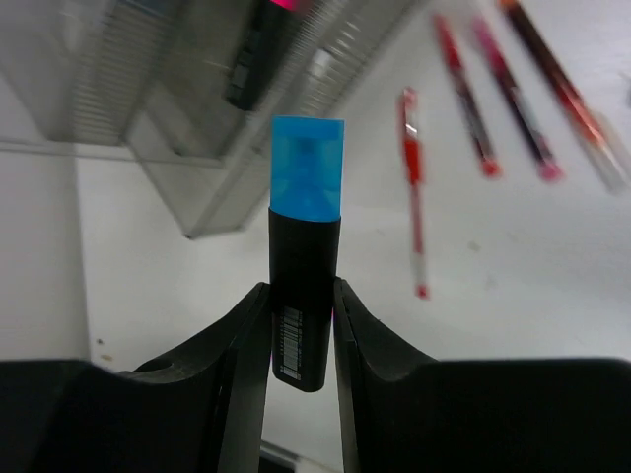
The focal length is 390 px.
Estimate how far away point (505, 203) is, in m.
0.253
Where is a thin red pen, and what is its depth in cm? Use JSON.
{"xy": [408, 102], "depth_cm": 28.0}
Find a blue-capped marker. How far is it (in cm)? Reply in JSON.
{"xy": [308, 145], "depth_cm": 12.3}
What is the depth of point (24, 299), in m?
0.528
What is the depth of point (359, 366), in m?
0.072
